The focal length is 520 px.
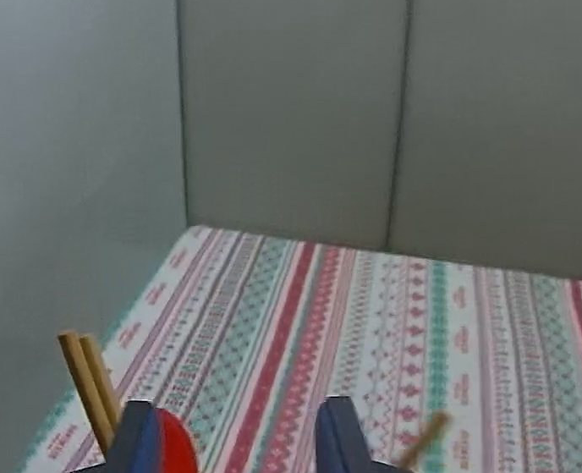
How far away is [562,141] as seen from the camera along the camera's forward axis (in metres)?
0.94

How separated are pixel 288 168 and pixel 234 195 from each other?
11.4 centimetres

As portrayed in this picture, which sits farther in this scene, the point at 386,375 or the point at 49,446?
the point at 386,375

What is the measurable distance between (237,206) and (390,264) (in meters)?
0.51

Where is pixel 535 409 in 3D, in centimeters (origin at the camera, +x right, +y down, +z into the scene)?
(20.5, 14.2, 44.7)

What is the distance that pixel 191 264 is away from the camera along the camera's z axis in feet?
2.03

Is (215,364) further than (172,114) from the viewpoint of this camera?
No

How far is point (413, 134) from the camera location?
980 millimetres

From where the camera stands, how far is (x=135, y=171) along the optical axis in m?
0.85

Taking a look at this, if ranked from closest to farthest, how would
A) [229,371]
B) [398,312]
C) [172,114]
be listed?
1. [229,371]
2. [398,312]
3. [172,114]

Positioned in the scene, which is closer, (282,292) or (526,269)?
(282,292)

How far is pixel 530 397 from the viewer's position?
18.17 inches

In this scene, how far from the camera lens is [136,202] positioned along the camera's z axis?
86.2cm

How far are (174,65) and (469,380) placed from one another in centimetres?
69.3

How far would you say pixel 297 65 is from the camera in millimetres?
955

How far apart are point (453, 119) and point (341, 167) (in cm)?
21.4

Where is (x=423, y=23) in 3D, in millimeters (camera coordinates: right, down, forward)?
(217, -341, 893)

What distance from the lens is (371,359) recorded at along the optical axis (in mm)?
503

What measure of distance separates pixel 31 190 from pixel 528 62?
2.534 feet

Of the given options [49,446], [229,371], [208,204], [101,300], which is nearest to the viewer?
[49,446]

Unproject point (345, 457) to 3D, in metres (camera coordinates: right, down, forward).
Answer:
(0.010, 0.038, 0.096)

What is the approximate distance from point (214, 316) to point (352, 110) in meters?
0.55

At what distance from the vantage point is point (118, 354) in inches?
19.28
